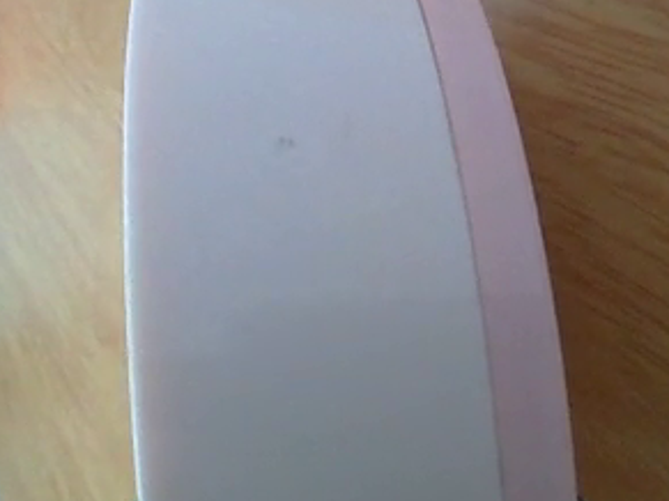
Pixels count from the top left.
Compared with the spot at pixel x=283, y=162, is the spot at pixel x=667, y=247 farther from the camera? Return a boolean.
true
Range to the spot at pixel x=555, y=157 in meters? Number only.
0.116
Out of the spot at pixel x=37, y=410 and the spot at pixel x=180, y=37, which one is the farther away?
spot at pixel x=37, y=410
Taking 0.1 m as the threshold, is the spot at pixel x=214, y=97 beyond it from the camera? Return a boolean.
false
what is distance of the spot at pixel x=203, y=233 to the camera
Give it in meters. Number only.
0.061
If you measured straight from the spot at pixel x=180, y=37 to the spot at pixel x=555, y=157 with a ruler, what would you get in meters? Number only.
0.061
